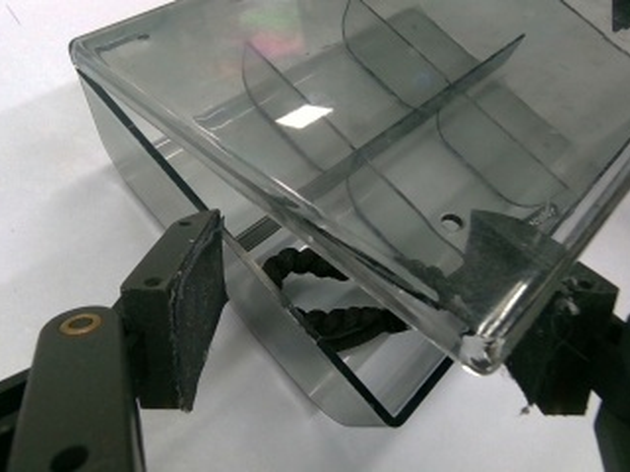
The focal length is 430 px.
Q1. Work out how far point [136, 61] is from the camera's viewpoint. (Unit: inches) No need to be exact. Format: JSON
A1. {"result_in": 5}

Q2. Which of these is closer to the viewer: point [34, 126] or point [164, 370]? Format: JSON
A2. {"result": "point [164, 370]"}

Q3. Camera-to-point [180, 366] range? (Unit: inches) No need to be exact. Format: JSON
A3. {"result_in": 3}

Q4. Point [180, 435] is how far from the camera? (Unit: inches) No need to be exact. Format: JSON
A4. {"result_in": 5}

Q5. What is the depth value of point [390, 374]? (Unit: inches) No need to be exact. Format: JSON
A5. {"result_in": 6}

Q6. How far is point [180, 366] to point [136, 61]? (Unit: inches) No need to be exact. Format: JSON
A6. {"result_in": 4}

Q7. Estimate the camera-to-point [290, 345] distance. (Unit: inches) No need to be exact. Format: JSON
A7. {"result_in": 4}

